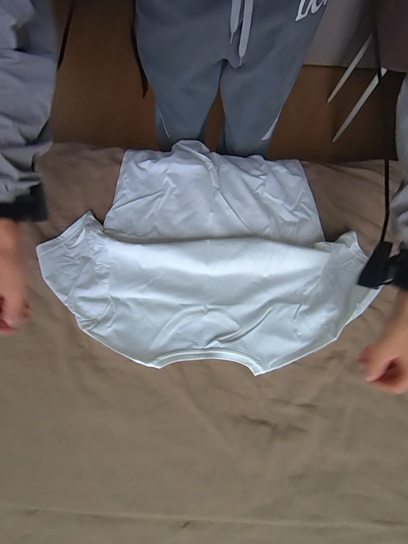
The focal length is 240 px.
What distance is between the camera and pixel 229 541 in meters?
0.383

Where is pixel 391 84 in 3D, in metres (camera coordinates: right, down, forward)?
(0.835, -0.834, 1.089)

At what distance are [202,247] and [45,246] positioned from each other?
0.345m

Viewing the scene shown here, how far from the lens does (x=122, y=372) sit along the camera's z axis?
1.524 ft

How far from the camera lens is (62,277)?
0.526 metres

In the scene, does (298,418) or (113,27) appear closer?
(298,418)

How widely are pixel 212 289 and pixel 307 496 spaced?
1.278 ft

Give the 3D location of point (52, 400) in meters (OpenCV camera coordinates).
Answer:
(-0.272, 0.231, 0.439)

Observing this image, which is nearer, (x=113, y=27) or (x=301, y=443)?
(x=301, y=443)

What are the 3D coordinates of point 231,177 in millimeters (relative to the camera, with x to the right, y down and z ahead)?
(70, -237, 615)

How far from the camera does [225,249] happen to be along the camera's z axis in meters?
0.524

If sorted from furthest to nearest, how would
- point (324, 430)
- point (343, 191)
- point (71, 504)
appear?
point (343, 191) > point (324, 430) > point (71, 504)

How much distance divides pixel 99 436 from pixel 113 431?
0.91 inches

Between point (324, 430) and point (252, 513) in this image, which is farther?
point (324, 430)

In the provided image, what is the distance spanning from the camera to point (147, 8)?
0.448m

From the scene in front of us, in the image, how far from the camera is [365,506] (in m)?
0.401

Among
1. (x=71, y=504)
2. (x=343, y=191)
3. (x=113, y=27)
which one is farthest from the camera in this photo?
(x=113, y=27)

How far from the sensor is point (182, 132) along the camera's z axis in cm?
70.8

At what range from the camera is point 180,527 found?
385 mm

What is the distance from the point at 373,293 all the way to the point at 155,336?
1.493ft

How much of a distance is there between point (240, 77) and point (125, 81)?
122.8 cm

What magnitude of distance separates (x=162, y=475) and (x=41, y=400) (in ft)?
0.818

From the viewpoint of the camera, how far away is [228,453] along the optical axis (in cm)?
41.9
